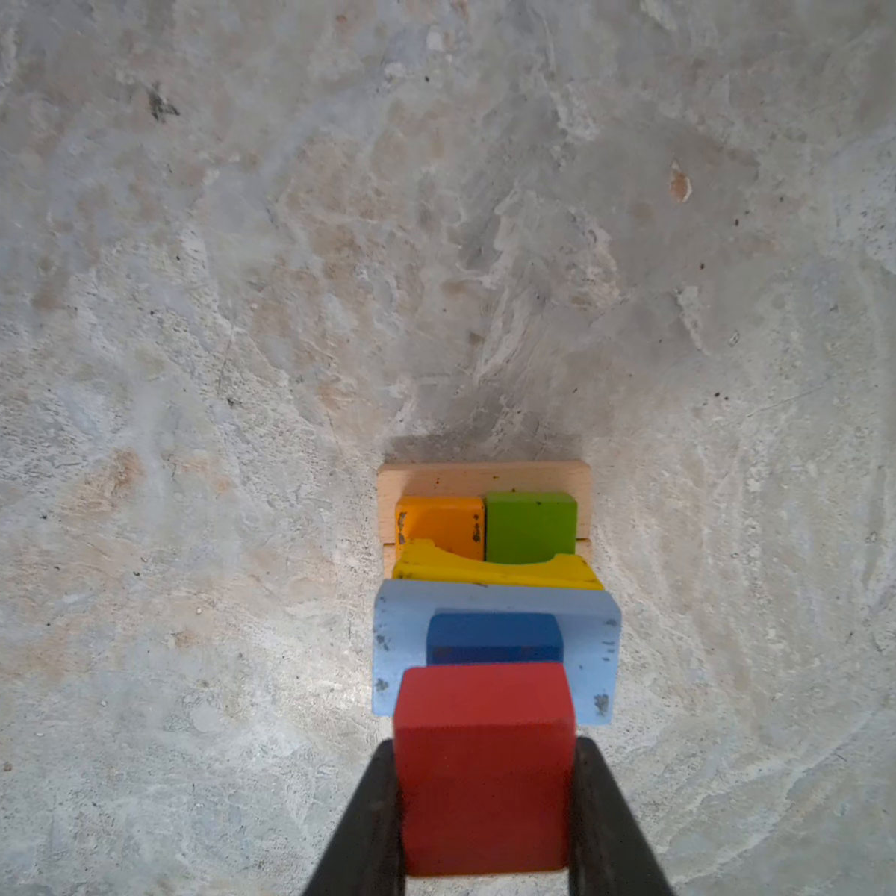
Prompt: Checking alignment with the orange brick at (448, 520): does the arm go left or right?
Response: left

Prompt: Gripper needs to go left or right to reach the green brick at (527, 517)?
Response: right

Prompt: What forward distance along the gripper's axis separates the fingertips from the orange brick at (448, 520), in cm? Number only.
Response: 7.9

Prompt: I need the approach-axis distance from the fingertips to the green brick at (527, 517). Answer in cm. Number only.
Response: 7.9

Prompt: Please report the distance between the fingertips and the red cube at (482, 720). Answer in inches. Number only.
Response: 0.8

